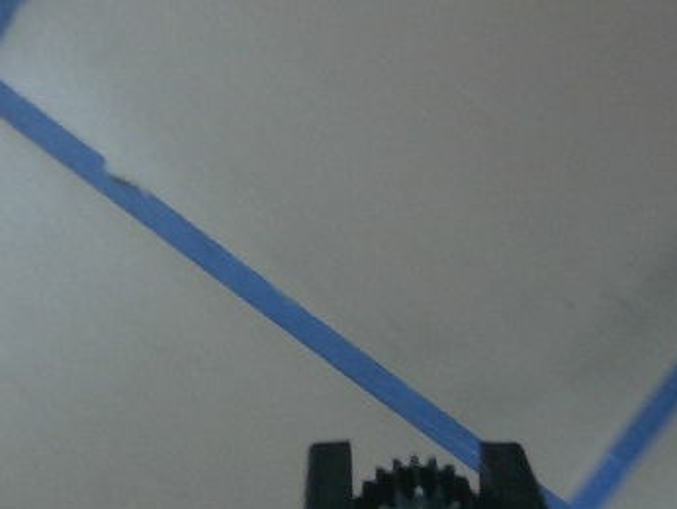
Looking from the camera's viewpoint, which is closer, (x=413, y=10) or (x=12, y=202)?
(x=413, y=10)

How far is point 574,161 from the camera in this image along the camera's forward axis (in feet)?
0.940

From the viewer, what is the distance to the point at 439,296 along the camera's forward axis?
0.980 ft

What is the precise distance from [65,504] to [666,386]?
8.11 inches

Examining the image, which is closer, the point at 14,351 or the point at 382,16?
the point at 382,16

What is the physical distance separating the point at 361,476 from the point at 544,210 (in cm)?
10.8

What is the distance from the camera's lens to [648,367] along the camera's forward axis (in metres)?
0.299

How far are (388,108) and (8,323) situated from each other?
146 mm

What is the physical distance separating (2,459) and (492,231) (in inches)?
7.23

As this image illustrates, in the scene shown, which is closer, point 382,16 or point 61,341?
point 382,16

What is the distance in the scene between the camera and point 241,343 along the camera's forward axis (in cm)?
30.6

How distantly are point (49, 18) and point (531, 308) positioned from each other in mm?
181

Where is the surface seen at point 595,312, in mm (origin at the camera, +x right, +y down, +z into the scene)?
(83, 19, 296)

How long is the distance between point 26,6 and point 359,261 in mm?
135

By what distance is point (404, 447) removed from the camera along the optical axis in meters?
0.310

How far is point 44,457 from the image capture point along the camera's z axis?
31.9cm

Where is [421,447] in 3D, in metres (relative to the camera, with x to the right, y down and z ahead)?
(0.028, 0.064, 0.310)

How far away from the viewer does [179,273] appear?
0.303 m

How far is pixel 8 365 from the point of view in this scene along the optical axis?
0.313 m

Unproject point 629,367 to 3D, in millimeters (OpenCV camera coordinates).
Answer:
(95, 36, 300)

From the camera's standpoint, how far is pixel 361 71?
285 mm
